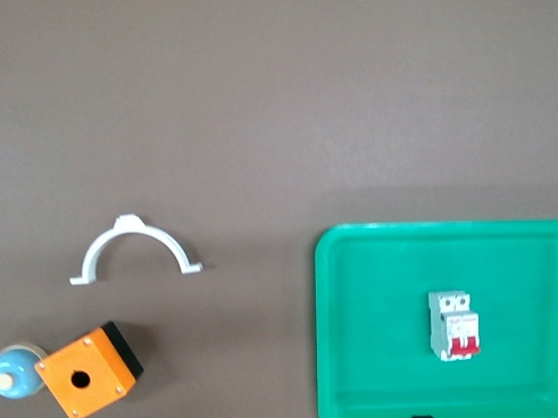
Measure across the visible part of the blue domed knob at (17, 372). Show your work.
Actual size ≈ 6.2 cm
Edges: (17, 344), (17, 398)
Size in the image = 398 − 344 = 54 px
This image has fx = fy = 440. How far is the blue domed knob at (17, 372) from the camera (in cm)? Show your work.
Depth = focal length × actual size ÷ size in the image = 440 × 6.2 ÷ 54 = 50.5 cm
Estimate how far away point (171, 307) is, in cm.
53.5
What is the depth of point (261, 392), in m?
0.557
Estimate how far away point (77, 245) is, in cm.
51.8
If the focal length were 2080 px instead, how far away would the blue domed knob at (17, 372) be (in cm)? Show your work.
Depth = focal length × actual size ÷ size in the image = 2080 × 6.2 ÷ 54 = 238.8 cm
